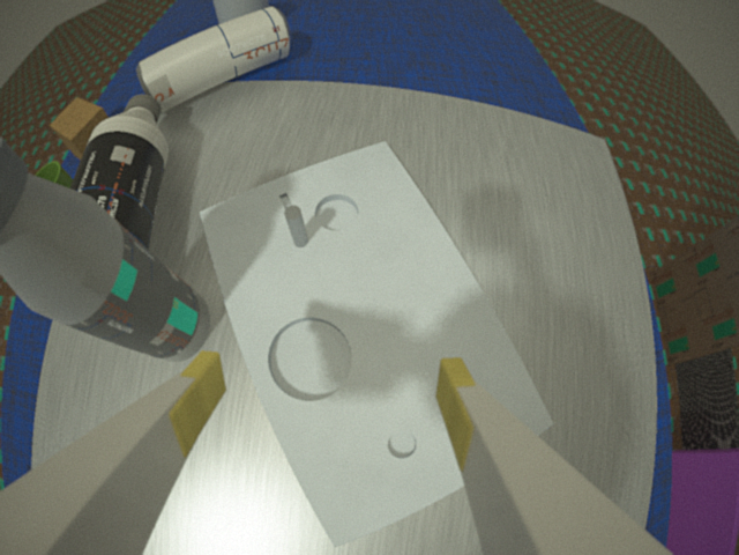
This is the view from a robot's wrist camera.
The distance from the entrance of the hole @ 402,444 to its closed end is 0.4cm.
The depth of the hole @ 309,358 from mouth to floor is 0.7cm.
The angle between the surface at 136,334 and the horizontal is 90 deg.
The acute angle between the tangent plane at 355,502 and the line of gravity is 90 deg.
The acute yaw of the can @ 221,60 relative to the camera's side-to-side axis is 33 deg.
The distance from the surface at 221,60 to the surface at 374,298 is 22.9cm.
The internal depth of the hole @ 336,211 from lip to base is 0.6cm.
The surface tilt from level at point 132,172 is 57 deg.
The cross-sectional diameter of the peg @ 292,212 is 0.8cm.
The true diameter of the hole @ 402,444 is 1.4cm.
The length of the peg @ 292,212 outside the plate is 3.0cm.
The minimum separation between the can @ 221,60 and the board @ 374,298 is 12.2cm.
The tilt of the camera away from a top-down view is 22 deg.
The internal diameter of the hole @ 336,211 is 2.5cm.
